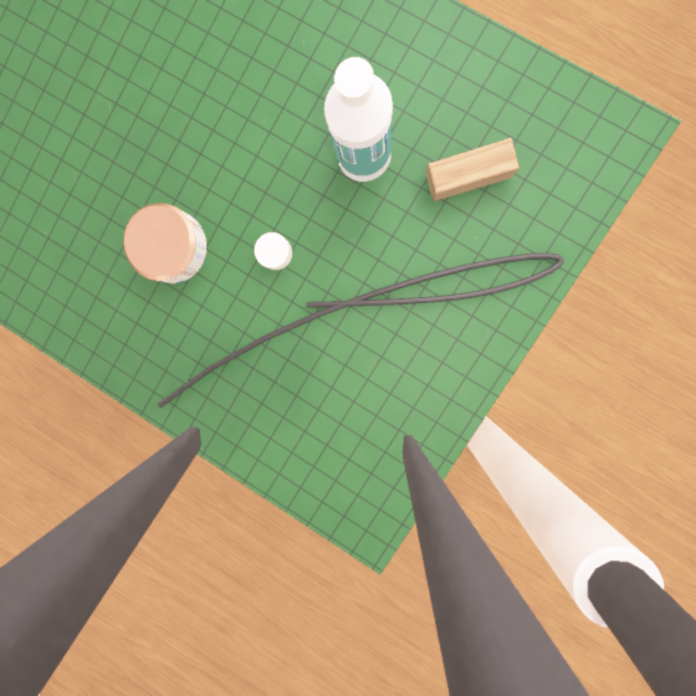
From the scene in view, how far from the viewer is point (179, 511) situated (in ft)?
3.885

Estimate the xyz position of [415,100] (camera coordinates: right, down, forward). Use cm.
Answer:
(7.4, -27.2, 41.8)

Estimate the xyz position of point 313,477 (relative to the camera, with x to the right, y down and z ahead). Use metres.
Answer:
(-0.040, 0.153, 0.450)

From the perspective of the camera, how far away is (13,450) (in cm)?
123.6

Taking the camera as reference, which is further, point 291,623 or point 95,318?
point 291,623

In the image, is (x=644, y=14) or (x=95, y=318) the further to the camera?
(x=644, y=14)

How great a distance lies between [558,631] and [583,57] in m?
1.573

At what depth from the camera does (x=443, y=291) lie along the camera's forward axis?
1.392 ft

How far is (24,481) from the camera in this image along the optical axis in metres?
1.236

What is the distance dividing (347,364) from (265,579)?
103.2 cm

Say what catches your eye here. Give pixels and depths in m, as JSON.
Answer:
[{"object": "block", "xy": [472, 169], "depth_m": 0.389}, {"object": "can", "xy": [164, 244], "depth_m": 0.419}, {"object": "cap", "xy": [274, 251], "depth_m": 0.425}, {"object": "bottle", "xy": [359, 121], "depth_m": 0.323}]

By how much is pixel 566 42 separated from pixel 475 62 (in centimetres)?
89.5

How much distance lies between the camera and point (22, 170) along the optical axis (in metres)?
0.471

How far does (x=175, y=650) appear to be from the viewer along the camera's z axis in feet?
3.961

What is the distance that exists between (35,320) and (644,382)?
4.321 ft

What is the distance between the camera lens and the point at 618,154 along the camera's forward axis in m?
0.399

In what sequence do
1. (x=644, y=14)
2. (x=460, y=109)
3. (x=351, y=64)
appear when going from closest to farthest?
(x=351, y=64), (x=460, y=109), (x=644, y=14)

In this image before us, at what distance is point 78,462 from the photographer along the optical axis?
47.75 inches
